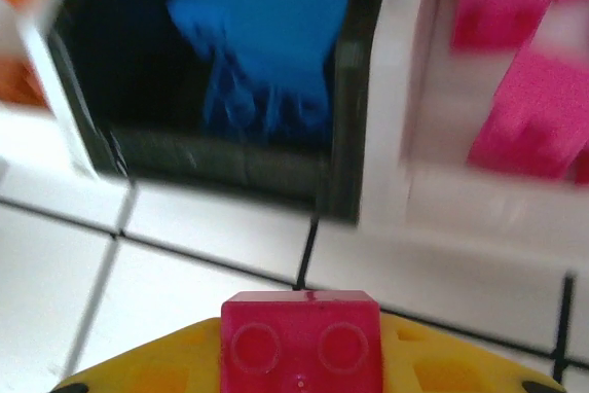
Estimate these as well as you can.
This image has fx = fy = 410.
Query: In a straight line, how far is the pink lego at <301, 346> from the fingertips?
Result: 16 millimeters.
